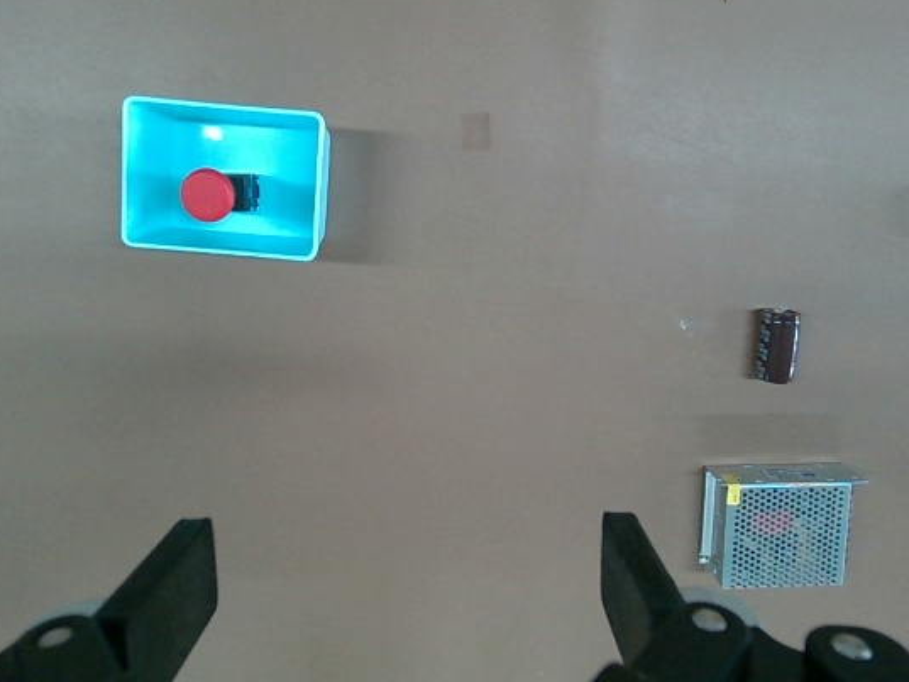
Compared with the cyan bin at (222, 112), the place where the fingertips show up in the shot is lower.
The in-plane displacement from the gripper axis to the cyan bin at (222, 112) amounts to 164 mm to the left and 161 mm up.
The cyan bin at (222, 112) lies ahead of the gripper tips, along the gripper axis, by 343 mm.
